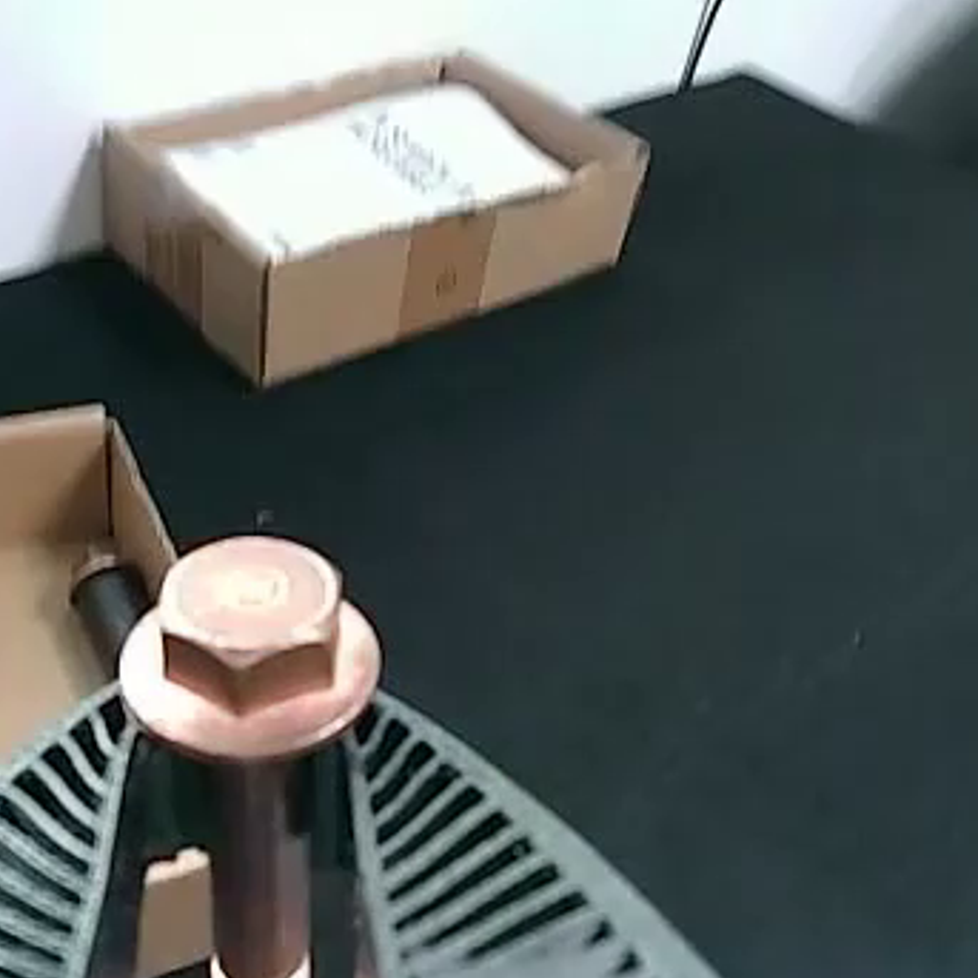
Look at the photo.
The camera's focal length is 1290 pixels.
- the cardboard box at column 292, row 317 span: 21.1 centimeters
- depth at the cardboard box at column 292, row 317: 44.8 centimeters
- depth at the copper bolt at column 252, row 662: 10.8 centimeters
